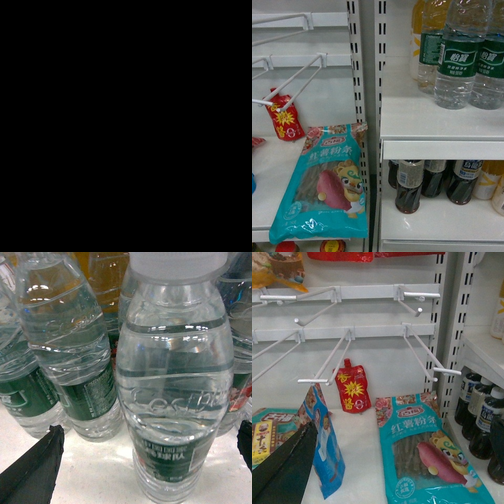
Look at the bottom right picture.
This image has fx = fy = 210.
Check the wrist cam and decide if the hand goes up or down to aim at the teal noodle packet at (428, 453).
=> down
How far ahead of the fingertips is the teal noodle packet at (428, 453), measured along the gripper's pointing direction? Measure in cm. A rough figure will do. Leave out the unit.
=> 24
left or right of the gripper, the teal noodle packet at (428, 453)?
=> right
